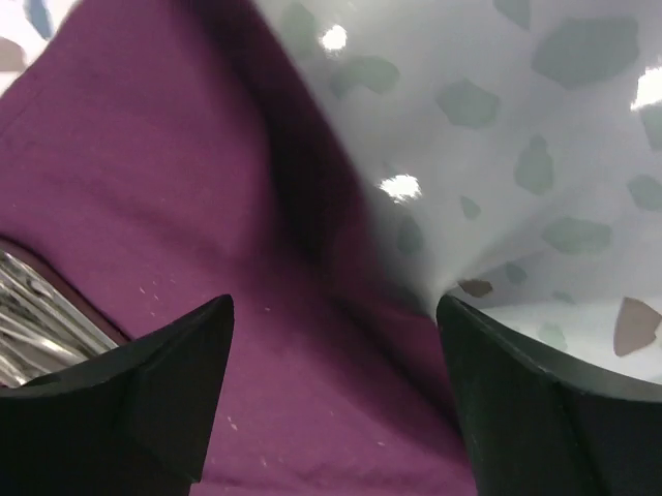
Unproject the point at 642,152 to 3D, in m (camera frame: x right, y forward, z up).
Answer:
(0.073, 0.096, 0.024)

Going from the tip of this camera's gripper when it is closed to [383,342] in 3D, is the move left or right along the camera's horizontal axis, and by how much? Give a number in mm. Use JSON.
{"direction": "right", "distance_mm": 20}

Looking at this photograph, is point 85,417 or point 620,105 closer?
point 85,417

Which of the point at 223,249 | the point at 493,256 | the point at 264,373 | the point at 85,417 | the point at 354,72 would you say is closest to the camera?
the point at 85,417

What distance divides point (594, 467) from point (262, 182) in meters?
0.116

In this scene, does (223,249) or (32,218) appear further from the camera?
(32,218)

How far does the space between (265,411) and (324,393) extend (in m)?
0.050

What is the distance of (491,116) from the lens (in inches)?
4.02

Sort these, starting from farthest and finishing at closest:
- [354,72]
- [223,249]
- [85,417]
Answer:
[223,249], [354,72], [85,417]

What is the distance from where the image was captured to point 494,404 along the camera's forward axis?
9.6 centimetres

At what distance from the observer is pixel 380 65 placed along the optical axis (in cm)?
10.3

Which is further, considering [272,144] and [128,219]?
[128,219]

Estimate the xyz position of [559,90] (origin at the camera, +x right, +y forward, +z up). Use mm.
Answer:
(51, 94, 38)

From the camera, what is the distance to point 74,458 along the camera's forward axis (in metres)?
0.062

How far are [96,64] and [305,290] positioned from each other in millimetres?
104

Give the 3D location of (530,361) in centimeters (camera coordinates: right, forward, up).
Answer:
(4.0, 8.4, -2.2)

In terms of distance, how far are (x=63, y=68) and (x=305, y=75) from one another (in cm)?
8.7

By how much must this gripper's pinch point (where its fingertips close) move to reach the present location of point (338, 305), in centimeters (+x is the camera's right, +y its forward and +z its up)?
(0.1, 1.7, -0.3)

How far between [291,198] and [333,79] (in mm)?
45

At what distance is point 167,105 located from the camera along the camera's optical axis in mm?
131

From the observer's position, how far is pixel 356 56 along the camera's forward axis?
4.08 inches

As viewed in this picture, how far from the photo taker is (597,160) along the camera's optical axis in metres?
0.101

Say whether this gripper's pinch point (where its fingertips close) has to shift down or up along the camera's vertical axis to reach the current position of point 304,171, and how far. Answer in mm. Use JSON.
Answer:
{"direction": "up", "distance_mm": 45}

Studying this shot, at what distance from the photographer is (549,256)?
122 mm

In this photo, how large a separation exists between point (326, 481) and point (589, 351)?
162 mm

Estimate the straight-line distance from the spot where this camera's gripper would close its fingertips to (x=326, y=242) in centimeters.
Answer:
2.3

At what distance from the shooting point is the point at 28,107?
0.498 feet
